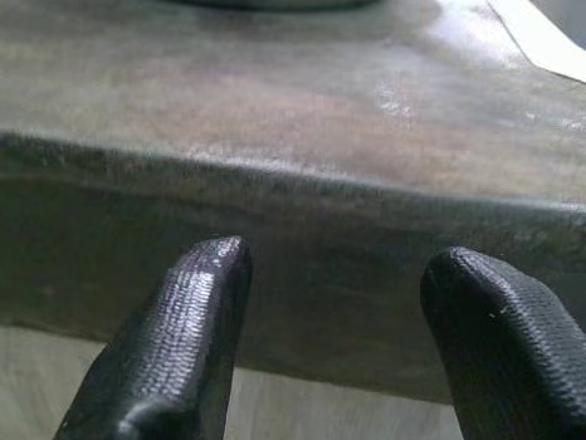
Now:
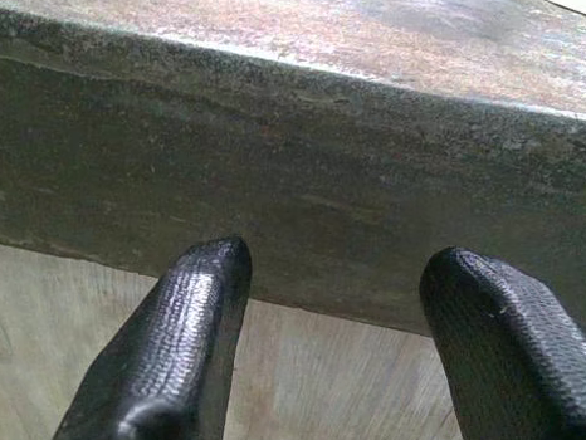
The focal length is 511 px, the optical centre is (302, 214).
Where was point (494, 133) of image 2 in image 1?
[505, 228]
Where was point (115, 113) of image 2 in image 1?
[153, 222]
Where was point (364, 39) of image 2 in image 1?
[378, 139]
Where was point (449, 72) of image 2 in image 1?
[459, 169]
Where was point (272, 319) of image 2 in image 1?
[303, 391]
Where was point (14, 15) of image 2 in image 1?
[63, 144]
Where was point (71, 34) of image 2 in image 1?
[113, 158]
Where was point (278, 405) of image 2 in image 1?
out of view
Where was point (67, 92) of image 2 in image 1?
[110, 205]
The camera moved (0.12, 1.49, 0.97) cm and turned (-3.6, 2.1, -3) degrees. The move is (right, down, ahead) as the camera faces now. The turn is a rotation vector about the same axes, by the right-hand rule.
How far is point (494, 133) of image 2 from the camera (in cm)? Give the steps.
In image 1: (505, 228)
Lens distortion: small
Without the rotation = (505, 228) rotated by (3.6, -2.1, 3) degrees = (483, 206)
Parallax in y = 206 - 133 = 73 px
Pixels from centre = 206 - 214 = -8 px
Depth = (focal length * move down - pixels from centre * move ahead) / parallax = (511 * 1.49 - (-8) * 0.97) / 73 = (761.39 - (-7.76)) / 73 = 769.15 / 73 = 10.5 cm
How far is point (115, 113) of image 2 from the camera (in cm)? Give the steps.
In image 1: (153, 222)
Lens distortion: small
Without the rotation = (153, 222) rotated by (3.6, -2.1, 3) degrees = (133, 181)
Parallax in y = 181 - 113 = 68 px
Pixels from centre = 181 - 214 = -33 px
Depth = (focal length * move down - pixels from centre * move ahead) / parallax = (511 * 1.49 - (-33) * 0.97) / 68 = (761.39 - (-32.01)) / 68 = 793.4 / 68 = 11.7 cm
